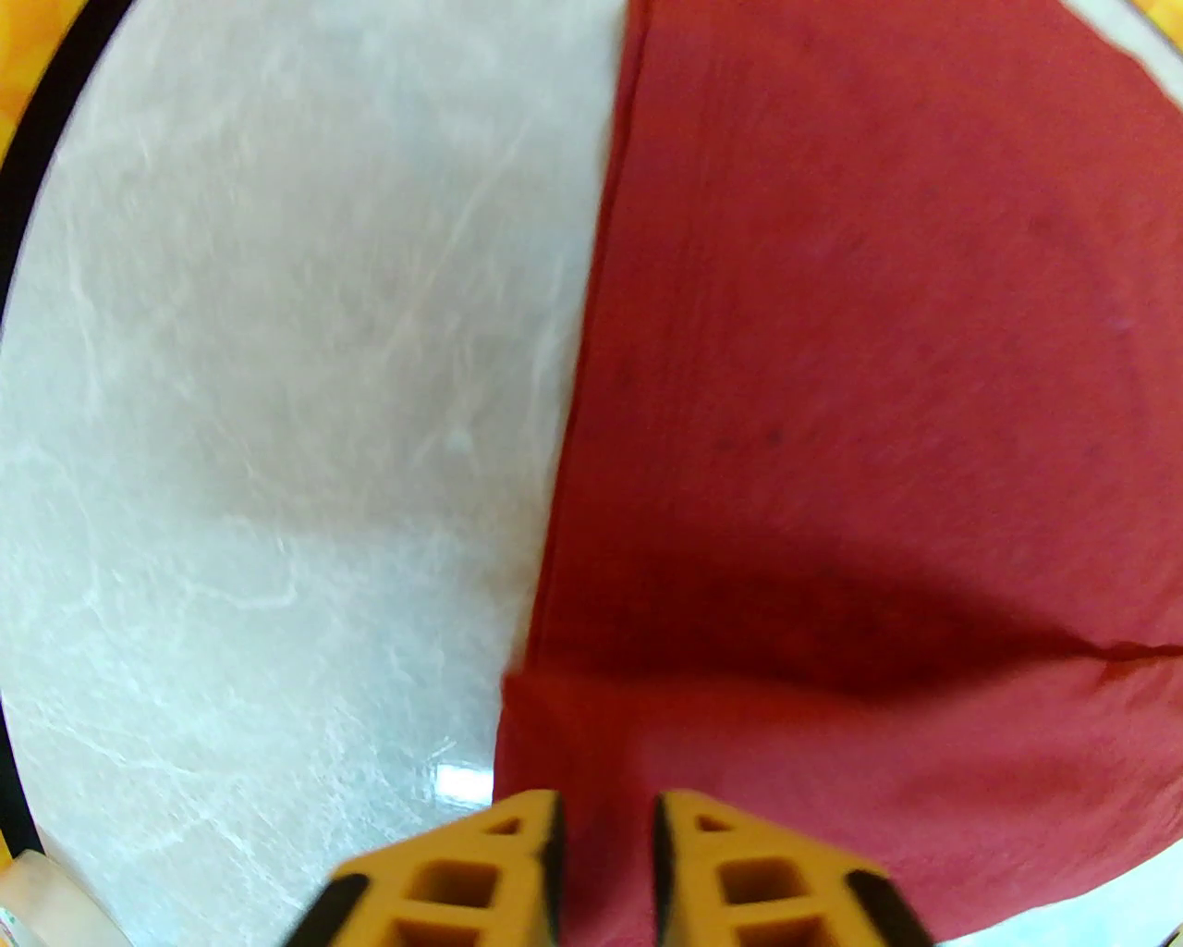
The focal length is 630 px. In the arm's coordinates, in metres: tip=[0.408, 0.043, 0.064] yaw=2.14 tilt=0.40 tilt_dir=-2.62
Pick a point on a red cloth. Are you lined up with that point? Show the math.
Red cloth: pixel (830, 371)
Going straight down, the gripper lands at: (554, 676)
Offset right in the image ≈ 0.065 m
Offset up in the image ≈ 0.071 m
Image right, in the arm's axes = (cos(yaw), sin(yaw)) = (cos(2.14), sin(2.14)) = (-0.539, 0.842)
Image up, in the arm's axes = (-sin(yaw), cos(yaw)) = (-0.842, -0.539)
Move = offset right × image right + offset up × image up = 0.065 × (-0.539, 0.842) + 0.071 × (-0.842, -0.539) = (-0.095, 0.016) m
Target = tip + move = (0.408, 0.043) + (-0.095, 0.016) = (0.313, 0.059) m
Length of the move = √((-0.095)² + 0.016²) = 0.096 m
Lined up (within 0.02 m)? 0.096 ≥ 0.02, so no
